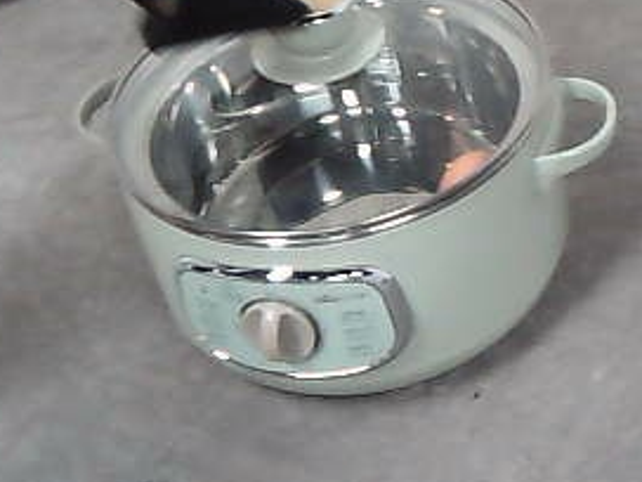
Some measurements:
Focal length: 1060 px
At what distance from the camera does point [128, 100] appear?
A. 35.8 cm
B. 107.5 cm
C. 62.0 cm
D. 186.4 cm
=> C.
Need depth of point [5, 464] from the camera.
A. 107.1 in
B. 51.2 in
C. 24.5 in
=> C.
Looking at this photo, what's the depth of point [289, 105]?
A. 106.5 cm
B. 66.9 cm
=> B.
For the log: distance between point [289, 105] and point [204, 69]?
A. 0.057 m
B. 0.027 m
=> A.
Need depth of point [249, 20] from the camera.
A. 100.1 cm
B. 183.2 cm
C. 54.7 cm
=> C.
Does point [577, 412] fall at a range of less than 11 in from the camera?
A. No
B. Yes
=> A.
